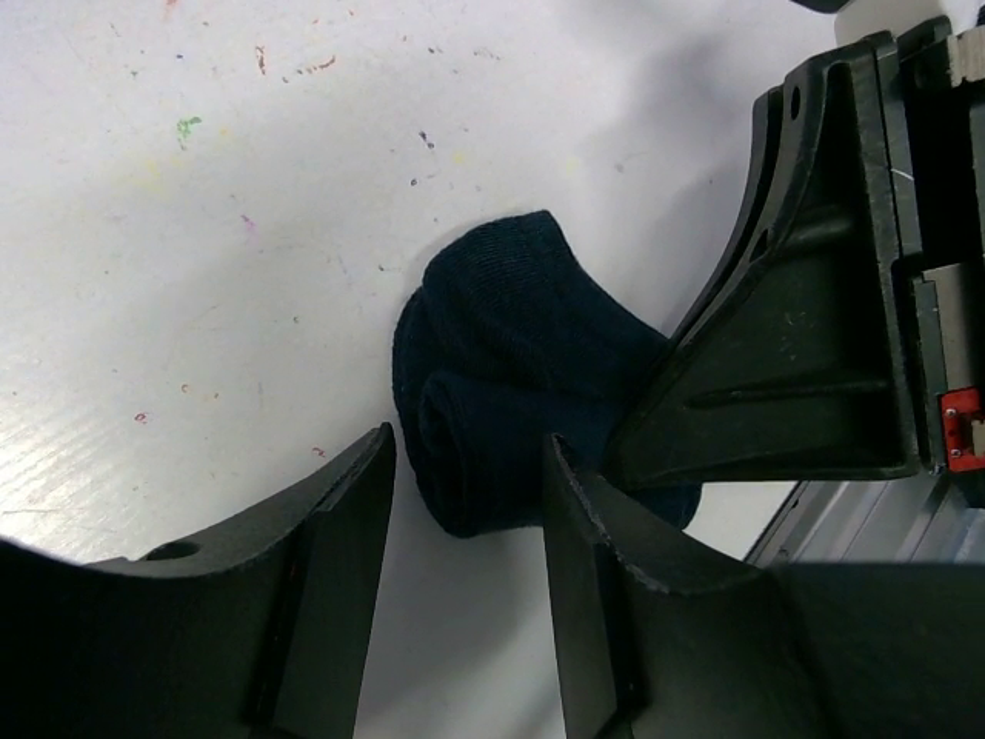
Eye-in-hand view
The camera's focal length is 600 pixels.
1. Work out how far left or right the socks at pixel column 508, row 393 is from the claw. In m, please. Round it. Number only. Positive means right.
0.01
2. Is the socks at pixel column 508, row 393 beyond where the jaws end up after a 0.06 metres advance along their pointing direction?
No.
